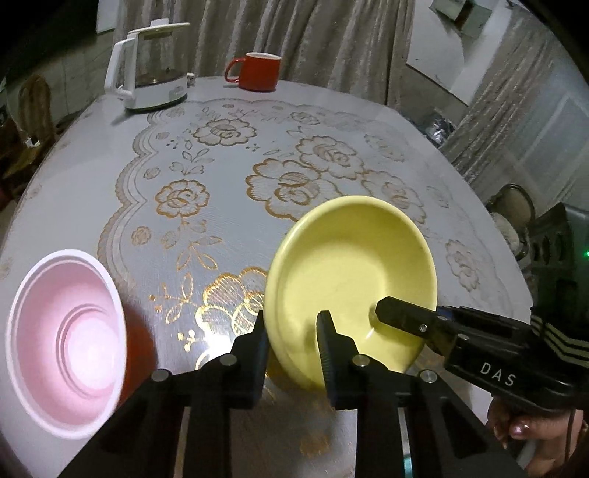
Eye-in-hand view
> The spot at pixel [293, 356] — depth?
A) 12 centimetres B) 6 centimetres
A)
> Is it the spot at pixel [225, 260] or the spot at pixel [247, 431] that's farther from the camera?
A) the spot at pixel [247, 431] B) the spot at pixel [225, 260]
B)
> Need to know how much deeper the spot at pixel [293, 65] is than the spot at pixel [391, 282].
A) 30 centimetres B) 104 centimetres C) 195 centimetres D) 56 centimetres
B)
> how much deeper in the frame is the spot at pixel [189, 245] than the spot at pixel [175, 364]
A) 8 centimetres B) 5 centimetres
B)
